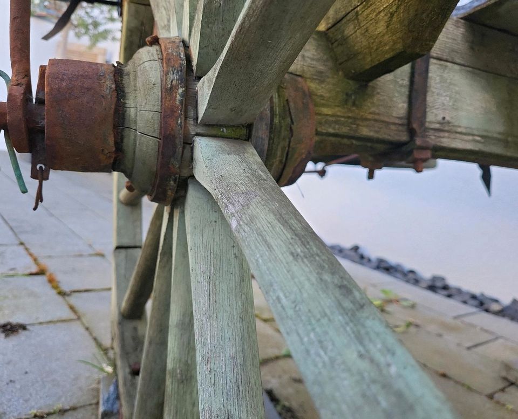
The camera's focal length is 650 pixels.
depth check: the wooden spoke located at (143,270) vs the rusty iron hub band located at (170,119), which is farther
The wooden spoke.
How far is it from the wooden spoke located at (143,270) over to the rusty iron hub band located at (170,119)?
0.411 meters.
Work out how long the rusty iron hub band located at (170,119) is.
0.207 meters.
